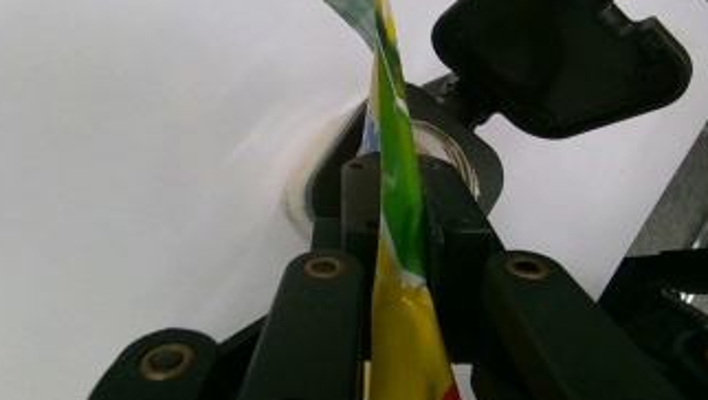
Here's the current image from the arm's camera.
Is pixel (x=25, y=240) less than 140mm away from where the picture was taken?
no

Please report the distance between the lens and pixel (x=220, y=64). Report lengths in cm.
25.8cm

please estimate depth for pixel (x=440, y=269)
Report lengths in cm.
8.4cm

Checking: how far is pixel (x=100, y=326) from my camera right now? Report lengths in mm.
240mm

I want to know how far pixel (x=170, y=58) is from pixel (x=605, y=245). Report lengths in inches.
12.0in

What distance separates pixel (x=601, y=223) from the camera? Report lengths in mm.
334mm

